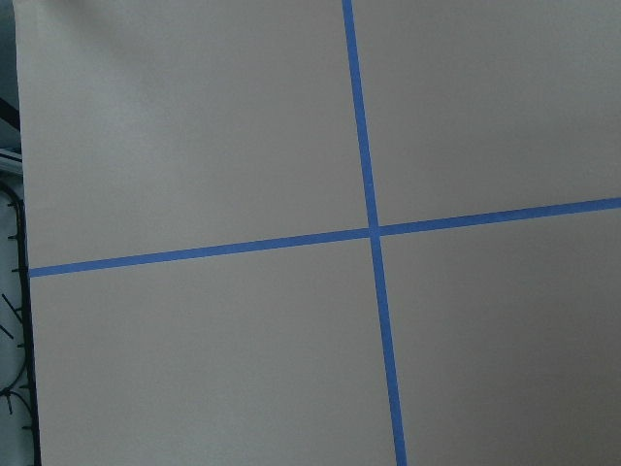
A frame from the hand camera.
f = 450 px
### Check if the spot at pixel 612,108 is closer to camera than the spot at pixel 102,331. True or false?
true

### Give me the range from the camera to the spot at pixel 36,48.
529 mm

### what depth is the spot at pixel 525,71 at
436 mm

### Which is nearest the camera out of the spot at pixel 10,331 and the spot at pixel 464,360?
the spot at pixel 464,360

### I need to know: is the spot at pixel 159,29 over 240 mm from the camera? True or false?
true

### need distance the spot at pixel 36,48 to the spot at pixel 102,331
342 mm

